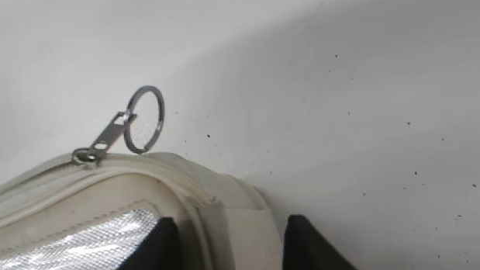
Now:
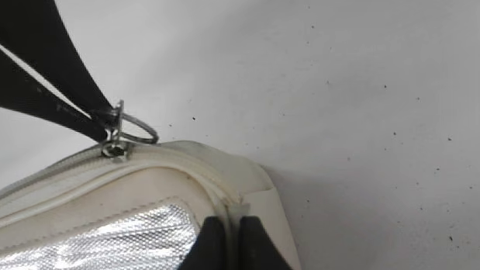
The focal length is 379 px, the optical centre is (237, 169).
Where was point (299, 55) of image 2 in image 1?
[322, 82]
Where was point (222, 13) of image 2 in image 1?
[248, 34]
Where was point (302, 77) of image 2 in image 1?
[323, 105]
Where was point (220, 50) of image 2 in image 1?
[242, 70]
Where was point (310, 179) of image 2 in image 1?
[321, 211]
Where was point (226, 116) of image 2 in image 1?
[241, 137]
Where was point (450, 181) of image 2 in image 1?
[471, 229]
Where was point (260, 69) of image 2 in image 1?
[281, 93]
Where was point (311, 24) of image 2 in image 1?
[337, 52]
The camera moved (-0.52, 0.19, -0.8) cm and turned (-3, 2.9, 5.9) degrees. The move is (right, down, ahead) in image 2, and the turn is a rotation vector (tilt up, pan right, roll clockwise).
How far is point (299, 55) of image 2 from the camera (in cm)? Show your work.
Match in image 1: (322, 82)
Lens distortion: small
With the camera's turn undone = (322, 82) rotated by (3, -2.9, -5.9) degrees = (293, 54)
Shift in x = 293 − 299 = -6 px, too small to triangulate
Depth ≈ 24.5 cm
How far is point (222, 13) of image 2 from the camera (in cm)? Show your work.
Match in image 1: (248, 34)
Lens distortion: small
With the camera's turn undone = (248, 34) rotated by (3, -2.9, -5.9) degrees = (214, 12)
Shift in x = 214 − 222 = -8 px, too small to triangulate
Depth ≈ 26.0 cm
